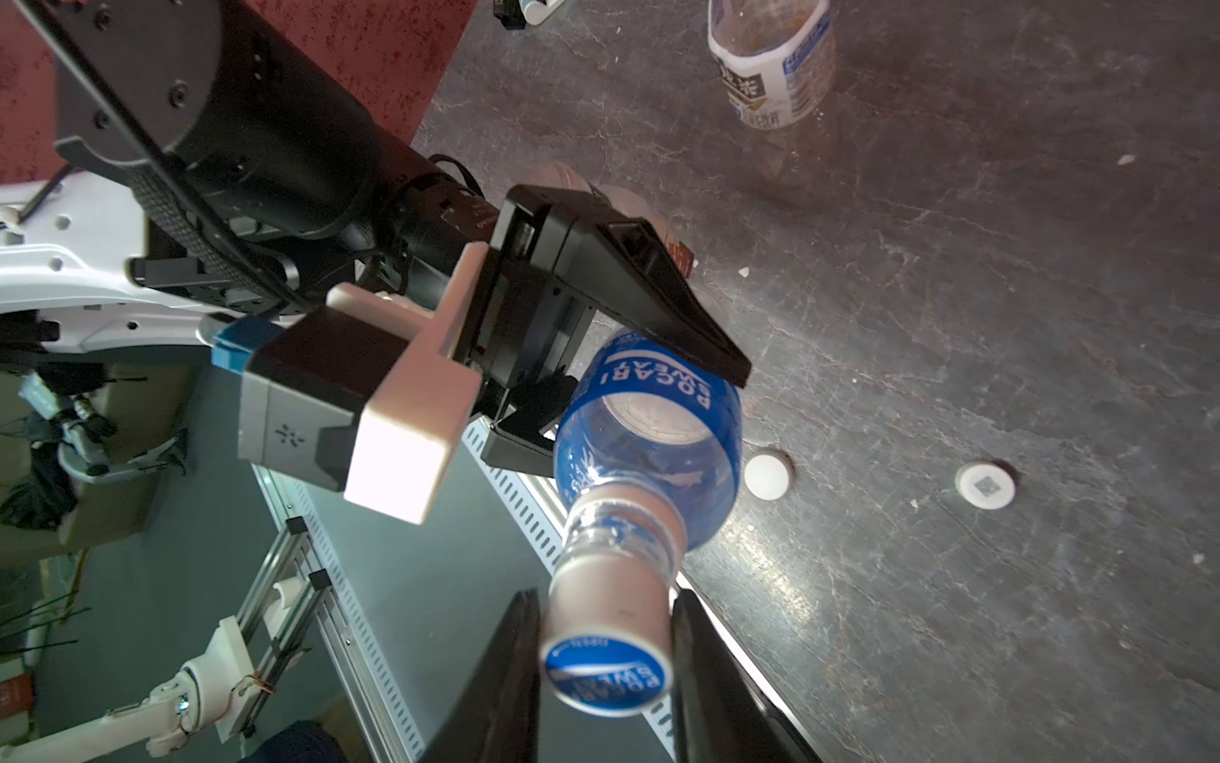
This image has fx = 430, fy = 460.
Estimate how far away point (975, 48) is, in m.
0.313
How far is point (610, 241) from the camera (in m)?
0.147
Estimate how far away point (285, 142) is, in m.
0.134
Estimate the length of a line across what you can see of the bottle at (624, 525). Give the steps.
Physical size ~ 9.8 cm
Edge pixels: (564, 701), (682, 360)
Size in the image = sqrt((682 - 564)**2 + (701 - 360)**2) = 361 px
